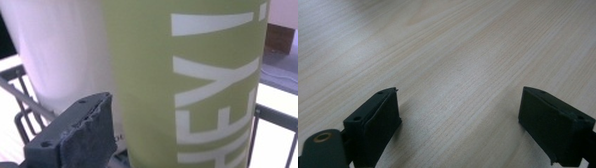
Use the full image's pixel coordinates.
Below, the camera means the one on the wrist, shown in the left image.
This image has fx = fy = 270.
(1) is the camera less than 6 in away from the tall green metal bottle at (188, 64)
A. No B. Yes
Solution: B.
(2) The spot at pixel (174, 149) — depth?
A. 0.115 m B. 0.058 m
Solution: A.
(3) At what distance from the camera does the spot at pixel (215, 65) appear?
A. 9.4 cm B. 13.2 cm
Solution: A.
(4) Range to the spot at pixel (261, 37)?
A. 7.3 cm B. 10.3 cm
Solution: B.
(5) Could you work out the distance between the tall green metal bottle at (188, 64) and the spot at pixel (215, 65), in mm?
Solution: 10 mm.
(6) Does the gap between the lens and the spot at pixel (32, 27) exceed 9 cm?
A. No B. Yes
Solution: B.
